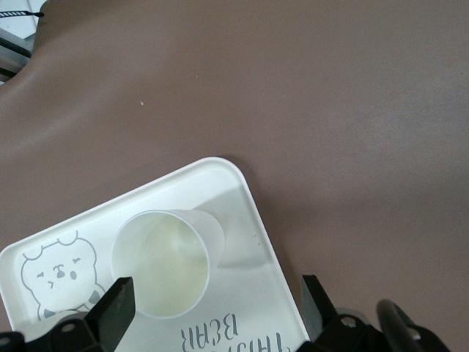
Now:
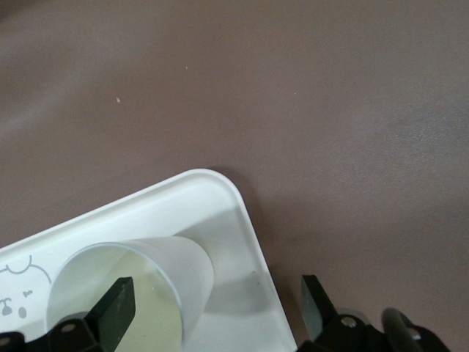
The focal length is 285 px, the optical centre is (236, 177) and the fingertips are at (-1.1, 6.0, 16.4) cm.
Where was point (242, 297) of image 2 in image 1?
[247, 254]
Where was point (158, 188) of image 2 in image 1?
[178, 173]
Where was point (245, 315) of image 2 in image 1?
[250, 268]
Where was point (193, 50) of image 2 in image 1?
[201, 62]
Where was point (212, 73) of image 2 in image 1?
[218, 80]
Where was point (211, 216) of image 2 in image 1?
[221, 194]
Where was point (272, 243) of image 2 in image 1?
[270, 212]
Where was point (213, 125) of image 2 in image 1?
[220, 122]
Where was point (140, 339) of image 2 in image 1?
[172, 284]
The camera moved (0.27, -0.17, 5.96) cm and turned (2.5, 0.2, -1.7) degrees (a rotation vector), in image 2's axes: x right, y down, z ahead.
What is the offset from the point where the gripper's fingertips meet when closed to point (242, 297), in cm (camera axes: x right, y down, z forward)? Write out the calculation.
Match in image 1: (247, 254)
Lens distortion: small
With the camera's turn undone = (247, 254) rotated by (-2.5, -0.2, 1.7) degrees = (244, 268)
Disparity in y = 268 − 297 = -29 px
Pixels from centre = 268 − 177 = 91 px
Depth = (focal length × move down − pixels from centre × move ahead) / disparity = (285 × (-0.17) − 91 × 5.96) / (-29) = (-48.45 − 542.36) / (-29) = -590.81 / (-29) = 20.4 cm
Right of the camera = (x − centre x) × depth / focal length = (242 − 236) × 20.4 / 285 = 0.4 cm
Down from the camera = (y − centre y) × depth / focal length = (297 − 177) × 20.4 / 285 = 8.6 cm
From the fingertips = (right, down, depth) − fingertips = (0.4, 8.6, 20.4) − (-1.1, 6.0, 16.4) = (1.5, 2.6, 4.0) cm
Between the fingers? no
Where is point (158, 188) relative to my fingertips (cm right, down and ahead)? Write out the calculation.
Match in image 1: (178, 173)
Lens distortion: small
With the camera's turn undone = (178, 173) rotated by (-2.5, -0.2, 1.7) degrees = (177, 184)
Disparity in x = 177 − 158 = 19 px
Pixels from centre = 177 − 236 = -59 px
Depth = (focal length × move right − pixels from centre × move ahead) / disparity = (285 × 0.27 − (-59) × 5.96) / 19 = (76.95 − (-351.64)) / 19 = 428.59 / 19 = 22.6 cm
Right of the camera = (x − centre x) × depth / focal length = (158 − 236) × 22.6 / 285 = -6.2 cm
Down from the camera = (y − centre y) × depth / focal length = (188 − 177) × 22.6 / 285 = 0.9 cm
From the fingertips = (right, down, depth) − fingertips = (-6.2, 0.9, 22.6) − (-1.1, 6.0, 16.4) = (-5.1, -5.1, 6.2) cm
Between the fingers? no
